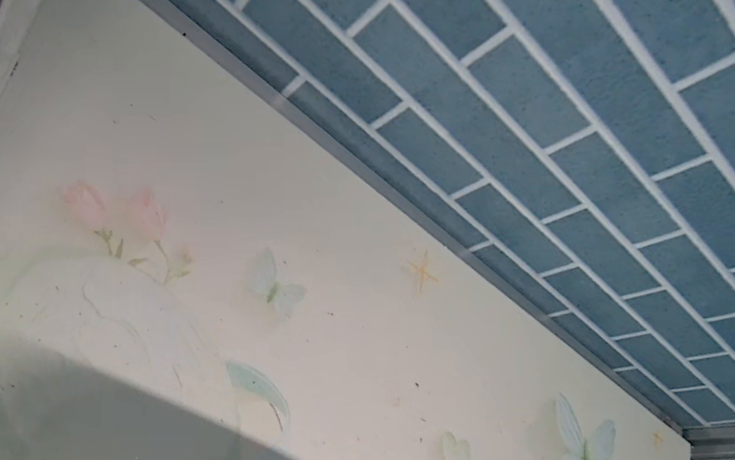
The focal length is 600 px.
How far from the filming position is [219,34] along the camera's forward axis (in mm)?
431

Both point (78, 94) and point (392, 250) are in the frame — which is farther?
point (392, 250)

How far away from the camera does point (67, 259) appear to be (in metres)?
0.300

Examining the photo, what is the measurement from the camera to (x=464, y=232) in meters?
0.552

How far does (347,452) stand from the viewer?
0.394 meters

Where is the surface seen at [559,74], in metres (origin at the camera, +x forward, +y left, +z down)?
(0.421, -0.113, -0.082)

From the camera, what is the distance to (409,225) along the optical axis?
1.638 ft

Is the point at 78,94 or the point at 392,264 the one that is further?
the point at 392,264

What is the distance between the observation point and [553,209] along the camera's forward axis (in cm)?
51.5

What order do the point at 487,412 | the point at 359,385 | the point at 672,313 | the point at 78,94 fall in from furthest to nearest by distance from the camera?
the point at 672,313
the point at 487,412
the point at 359,385
the point at 78,94

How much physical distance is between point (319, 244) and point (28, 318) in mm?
206

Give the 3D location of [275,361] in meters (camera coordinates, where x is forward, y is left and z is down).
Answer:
(0.375, 0.060, 0.080)

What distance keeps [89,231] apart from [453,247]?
13.07 inches

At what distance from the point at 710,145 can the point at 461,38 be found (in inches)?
6.90

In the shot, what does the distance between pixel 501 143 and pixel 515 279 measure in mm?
164

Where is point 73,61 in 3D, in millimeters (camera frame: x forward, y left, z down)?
(340, 166, -87)

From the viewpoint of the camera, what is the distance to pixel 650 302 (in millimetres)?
589

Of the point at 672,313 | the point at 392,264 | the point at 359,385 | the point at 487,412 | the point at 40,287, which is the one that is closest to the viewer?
the point at 40,287

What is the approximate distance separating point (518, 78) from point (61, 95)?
0.277m

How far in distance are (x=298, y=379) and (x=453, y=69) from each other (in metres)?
0.210

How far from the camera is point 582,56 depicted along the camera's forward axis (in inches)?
16.07

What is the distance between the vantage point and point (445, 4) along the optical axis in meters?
0.395

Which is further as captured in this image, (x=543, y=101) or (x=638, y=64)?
(x=543, y=101)
